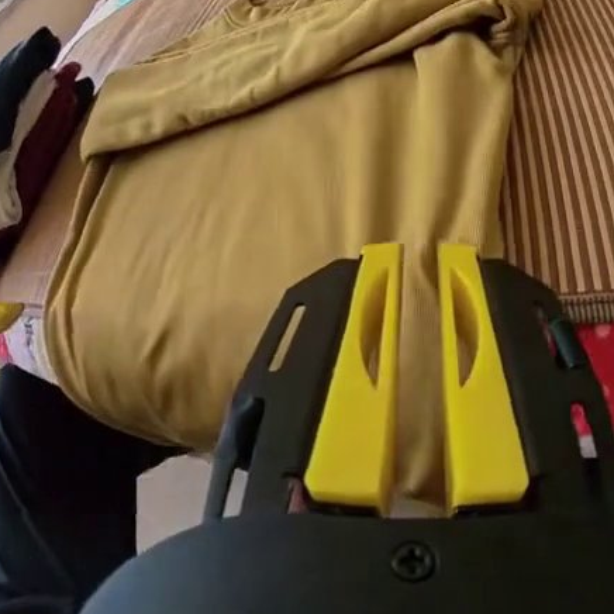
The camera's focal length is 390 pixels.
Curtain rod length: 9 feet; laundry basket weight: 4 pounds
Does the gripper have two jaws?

Yes, it does.

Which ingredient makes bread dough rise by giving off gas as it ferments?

Yeast

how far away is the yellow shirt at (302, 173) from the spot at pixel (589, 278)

approximately 17.6cm

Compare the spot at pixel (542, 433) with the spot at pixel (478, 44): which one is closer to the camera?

the spot at pixel (542, 433)

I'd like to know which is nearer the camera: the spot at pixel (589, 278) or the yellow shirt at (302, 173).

the spot at pixel (589, 278)

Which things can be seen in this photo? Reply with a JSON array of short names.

["mustard yellow long-sleeve top", "black and yellow gripper", "stack of folded clothes", "brown striped fabric", "red patterned fabric", "dark fabric at the lower left"]

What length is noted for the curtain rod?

9 feet

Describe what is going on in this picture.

A black gripper with yellow jaws is held over a mustard yellow long-sleeve top laid out on a striped surface, with a stack of folded clothes off to the left.

